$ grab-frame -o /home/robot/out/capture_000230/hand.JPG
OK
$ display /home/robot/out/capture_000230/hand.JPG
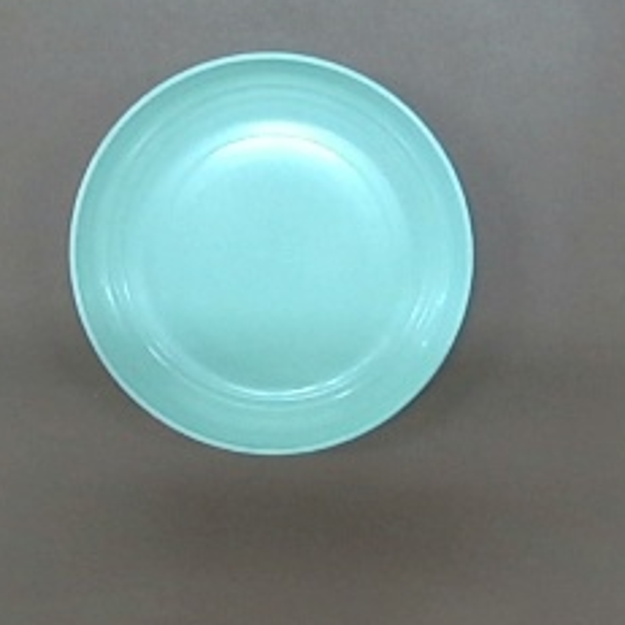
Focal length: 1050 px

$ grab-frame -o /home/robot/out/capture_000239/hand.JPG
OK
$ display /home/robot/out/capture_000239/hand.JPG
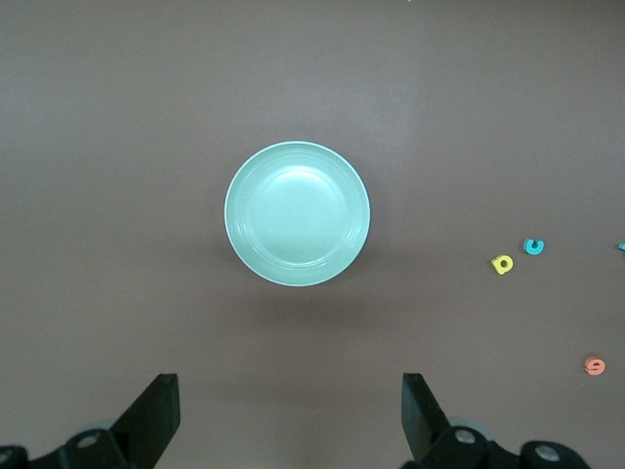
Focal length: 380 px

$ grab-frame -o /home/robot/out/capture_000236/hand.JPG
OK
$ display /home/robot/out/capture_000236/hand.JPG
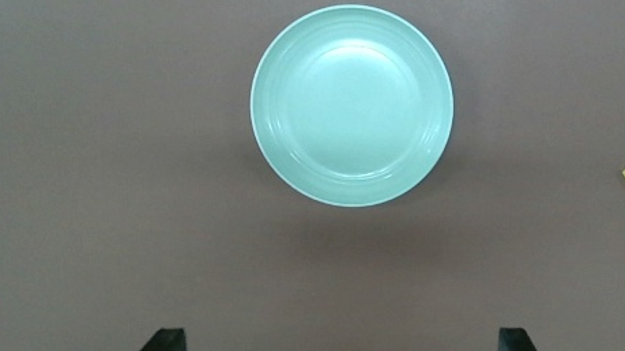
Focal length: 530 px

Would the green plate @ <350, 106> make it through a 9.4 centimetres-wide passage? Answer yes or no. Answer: No
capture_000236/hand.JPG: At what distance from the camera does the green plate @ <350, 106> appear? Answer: 53.3 centimetres
